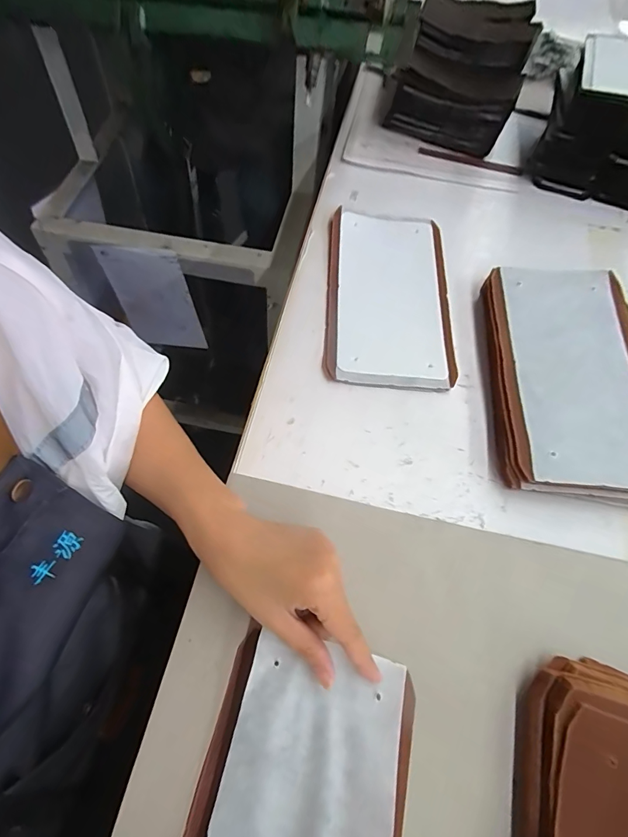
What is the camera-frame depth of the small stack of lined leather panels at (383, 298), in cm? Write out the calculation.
Edge pixels: (390, 218), (390, 388)
Real span parallel to the image plane ≈ 18.4 cm
Apparent span = 388 - 218 = 170 px
Focal length ≈ 430 px
Distance = focal length · real span / apparent span = 430 · 18.4 / 170 = 46.5 cm
